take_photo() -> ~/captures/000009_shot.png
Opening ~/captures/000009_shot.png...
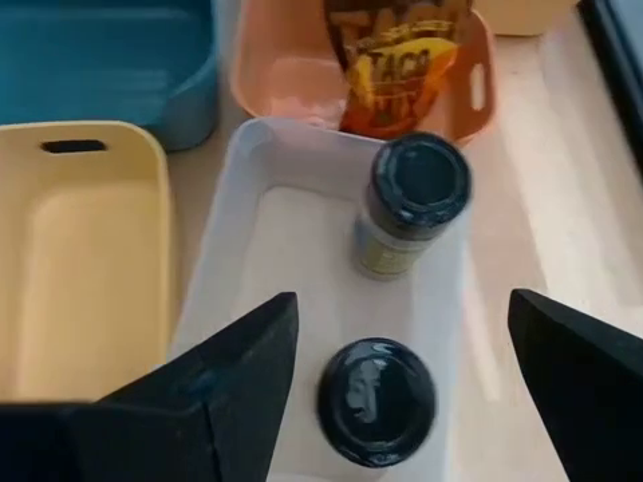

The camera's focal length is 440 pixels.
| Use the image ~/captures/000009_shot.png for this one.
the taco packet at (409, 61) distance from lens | 0.225 m |
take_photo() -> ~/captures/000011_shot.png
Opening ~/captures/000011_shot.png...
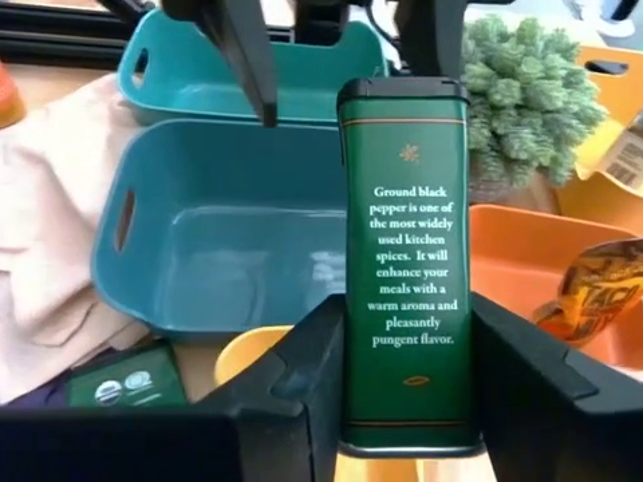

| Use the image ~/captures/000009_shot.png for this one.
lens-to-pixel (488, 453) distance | 0.245 m |
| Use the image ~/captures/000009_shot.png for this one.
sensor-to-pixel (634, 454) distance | 0.060 m |
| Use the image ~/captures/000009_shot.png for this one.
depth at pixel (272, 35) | 0.301 m |
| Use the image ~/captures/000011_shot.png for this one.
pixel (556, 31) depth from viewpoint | 0.306 m |
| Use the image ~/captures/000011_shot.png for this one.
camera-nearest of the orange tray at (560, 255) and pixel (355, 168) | pixel (355, 168) |
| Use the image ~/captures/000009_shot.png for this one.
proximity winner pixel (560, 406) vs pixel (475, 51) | pixel (560, 406) |
